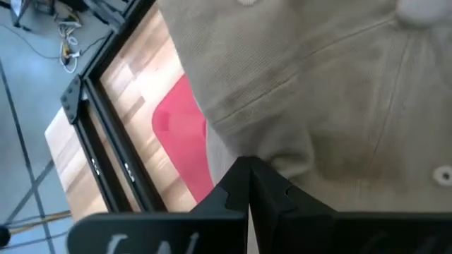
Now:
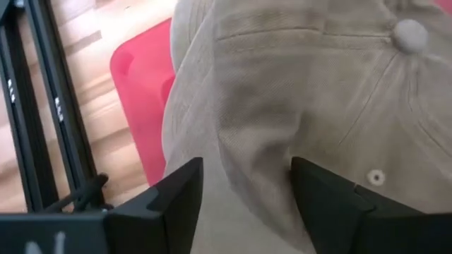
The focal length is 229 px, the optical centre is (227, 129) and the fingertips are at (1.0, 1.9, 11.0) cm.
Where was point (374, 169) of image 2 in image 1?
[438, 167]
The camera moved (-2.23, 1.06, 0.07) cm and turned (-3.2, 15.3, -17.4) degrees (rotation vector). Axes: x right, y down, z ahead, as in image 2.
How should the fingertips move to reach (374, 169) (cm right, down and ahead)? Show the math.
In image 1: (438, 167)
Lens distortion: small
Without the rotation = (438, 167) rotated by (3.2, -15.3, 17.4) degrees = (330, 191)
Disparity in x = 330 - 374 = -44 px
Pixels from centre = 330 - 227 = 103 px
Depth = (focal length × move right - pixels from centre × move ahead) / disparity = (229 × (-2.23) - 103 × 0.07) / (-44) = (-510.67 - 7.21) / (-44) = -517.88 / (-44) = 11.8 cm
Right of the camera = (x - centre x) × depth / focal length = (374 - 227) × 11.8 / 229 = 7.6 cm
Down from the camera = (y - centre y) × depth / focal length = (169 - 129) × 11.8 / 229 = 2.1 cm
Offset = (right, down, depth) - fingertips = (7.6, 2.1, 11.8) - (1.0, 1.9, 11.0) = (6.6, 0.2, 0.8) cm
Between the fingers? no
